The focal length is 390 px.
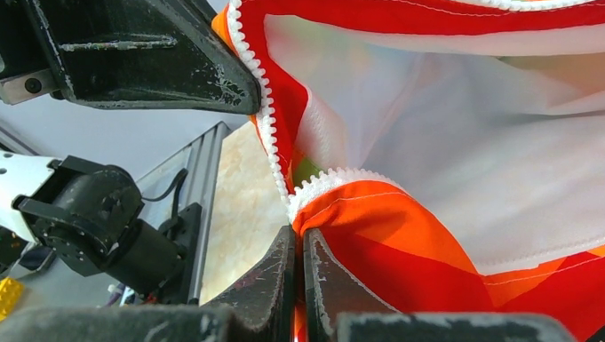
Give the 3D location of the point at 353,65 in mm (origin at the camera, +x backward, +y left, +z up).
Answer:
(-165, -22, 45)

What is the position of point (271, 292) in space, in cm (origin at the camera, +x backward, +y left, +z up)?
(-8.3, 0.7, -2.6)

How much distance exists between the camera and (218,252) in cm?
40.2

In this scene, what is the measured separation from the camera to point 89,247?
33.7 cm

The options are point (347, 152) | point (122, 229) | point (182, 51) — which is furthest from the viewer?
point (122, 229)

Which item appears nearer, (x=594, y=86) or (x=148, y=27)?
(x=148, y=27)

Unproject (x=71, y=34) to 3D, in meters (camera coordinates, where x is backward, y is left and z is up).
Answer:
(-0.149, 0.088, 0.052)

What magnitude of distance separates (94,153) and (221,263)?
425 millimetres

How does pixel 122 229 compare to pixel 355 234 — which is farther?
pixel 122 229

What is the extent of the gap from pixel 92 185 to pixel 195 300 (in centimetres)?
14.0

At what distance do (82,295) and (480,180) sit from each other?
1.719 feet

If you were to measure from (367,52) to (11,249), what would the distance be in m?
3.120

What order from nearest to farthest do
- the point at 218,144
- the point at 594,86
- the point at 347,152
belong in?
the point at 347,152, the point at 594,86, the point at 218,144

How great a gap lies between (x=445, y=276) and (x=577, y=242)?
11.0 centimetres

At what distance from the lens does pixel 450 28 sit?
0.154 metres

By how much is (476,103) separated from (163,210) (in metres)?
0.448

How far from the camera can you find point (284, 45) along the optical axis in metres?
0.144

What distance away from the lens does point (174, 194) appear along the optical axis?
555 millimetres

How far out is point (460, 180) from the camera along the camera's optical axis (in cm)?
25.7

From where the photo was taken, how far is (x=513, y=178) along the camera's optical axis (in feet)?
0.782

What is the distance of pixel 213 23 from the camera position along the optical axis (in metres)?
0.134

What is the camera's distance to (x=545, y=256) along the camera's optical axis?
205 millimetres
